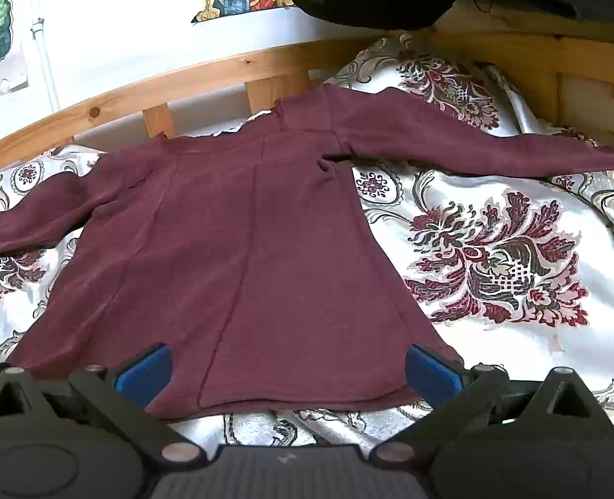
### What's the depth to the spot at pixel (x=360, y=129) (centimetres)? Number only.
45.6

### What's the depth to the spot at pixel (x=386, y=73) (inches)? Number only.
20.5

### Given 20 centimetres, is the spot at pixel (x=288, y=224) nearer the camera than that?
No.

